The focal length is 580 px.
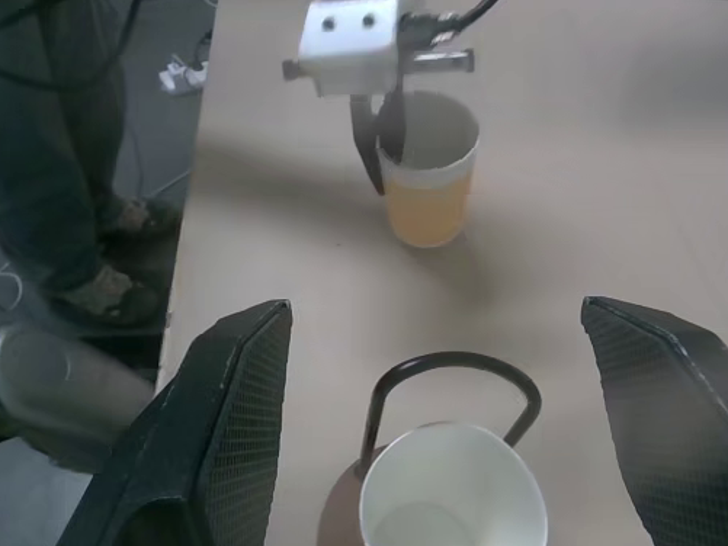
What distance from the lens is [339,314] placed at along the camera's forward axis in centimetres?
37.6

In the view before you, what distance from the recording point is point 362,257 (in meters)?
0.404

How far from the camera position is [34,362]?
41.0 centimetres

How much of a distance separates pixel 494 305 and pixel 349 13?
0.214 metres

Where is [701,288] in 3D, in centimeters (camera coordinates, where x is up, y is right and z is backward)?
(-1.1, 25.0, -41.4)

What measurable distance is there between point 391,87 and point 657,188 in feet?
1.034

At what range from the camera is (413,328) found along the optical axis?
0.373 m

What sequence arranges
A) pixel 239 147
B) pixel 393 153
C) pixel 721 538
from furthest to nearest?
pixel 239 147
pixel 393 153
pixel 721 538

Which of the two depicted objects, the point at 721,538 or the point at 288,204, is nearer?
the point at 721,538

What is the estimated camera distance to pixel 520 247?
0.420 metres

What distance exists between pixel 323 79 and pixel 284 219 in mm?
174

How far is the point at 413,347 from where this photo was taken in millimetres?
363

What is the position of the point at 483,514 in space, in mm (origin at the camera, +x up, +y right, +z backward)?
(-114, 57, -270)

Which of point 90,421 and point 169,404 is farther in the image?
point 90,421

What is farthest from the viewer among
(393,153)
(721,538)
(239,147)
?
(239,147)

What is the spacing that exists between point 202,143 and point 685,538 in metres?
0.451

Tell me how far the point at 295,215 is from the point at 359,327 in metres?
0.105

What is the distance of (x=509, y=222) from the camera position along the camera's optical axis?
17.05 inches

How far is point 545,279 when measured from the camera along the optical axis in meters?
0.404

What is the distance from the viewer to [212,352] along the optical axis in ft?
0.256

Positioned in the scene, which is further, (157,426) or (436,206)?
(436,206)

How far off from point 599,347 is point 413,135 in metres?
0.294

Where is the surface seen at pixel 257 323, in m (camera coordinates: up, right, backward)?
(-0.008, -0.016, -0.087)
